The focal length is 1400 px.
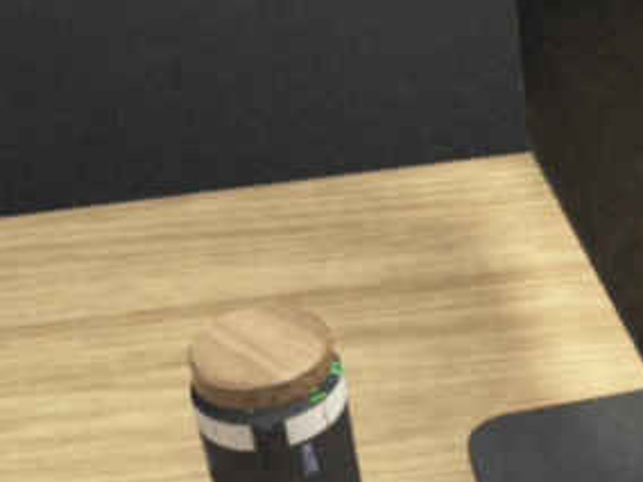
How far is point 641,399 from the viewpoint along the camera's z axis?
2.526 ft

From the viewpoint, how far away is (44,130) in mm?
1430

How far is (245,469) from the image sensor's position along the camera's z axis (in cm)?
61.7

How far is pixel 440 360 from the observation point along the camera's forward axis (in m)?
0.847

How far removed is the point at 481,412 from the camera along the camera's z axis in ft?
2.614

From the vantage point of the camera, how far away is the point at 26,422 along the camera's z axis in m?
0.856
